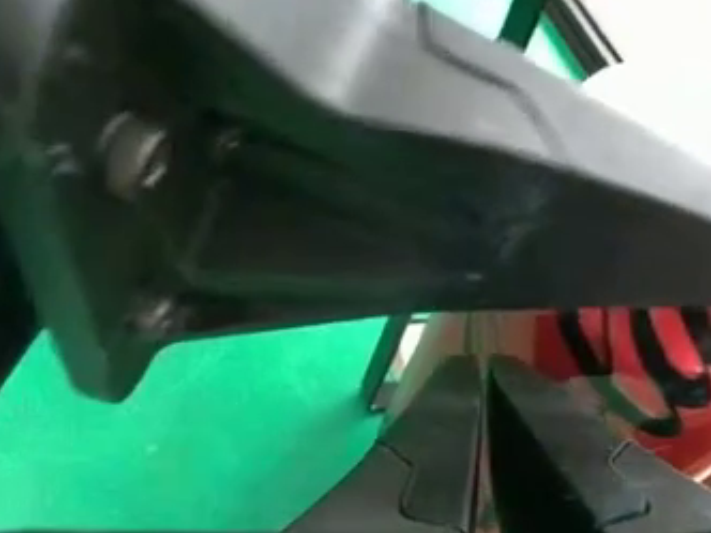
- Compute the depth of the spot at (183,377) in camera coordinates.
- 251 mm
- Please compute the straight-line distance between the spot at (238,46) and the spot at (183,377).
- 214 mm
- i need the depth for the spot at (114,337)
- 72 mm
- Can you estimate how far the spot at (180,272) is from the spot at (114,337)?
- 10 mm
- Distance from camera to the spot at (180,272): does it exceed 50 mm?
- yep
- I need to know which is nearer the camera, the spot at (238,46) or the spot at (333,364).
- the spot at (238,46)
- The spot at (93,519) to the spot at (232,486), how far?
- 41 mm
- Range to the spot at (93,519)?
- 216 mm
